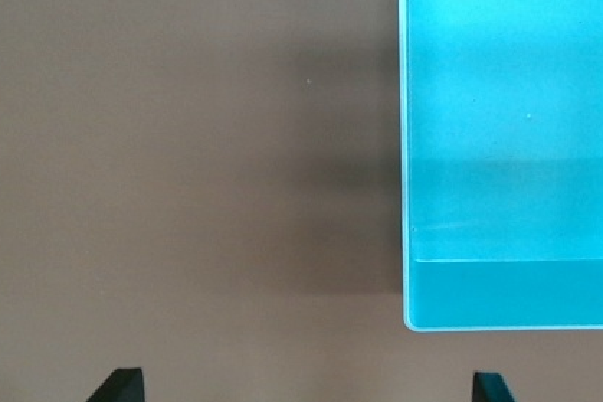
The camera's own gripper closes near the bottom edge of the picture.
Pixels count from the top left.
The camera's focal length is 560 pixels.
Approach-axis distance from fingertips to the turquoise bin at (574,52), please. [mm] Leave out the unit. 338
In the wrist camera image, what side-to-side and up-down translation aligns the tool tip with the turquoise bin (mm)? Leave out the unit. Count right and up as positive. [211, 136]
